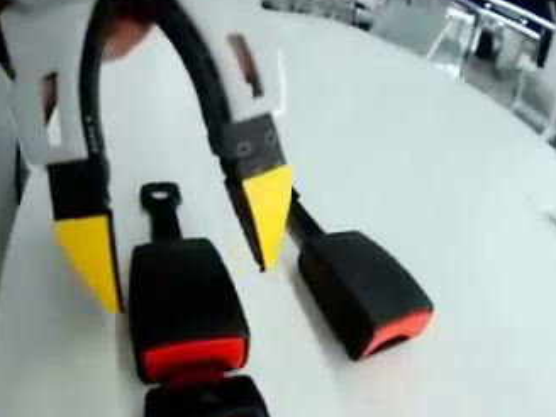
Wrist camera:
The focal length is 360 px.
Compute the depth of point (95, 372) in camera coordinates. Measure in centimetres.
13.7
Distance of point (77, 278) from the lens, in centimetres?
17.8
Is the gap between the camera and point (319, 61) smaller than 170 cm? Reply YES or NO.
YES
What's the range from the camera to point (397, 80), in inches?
28.9
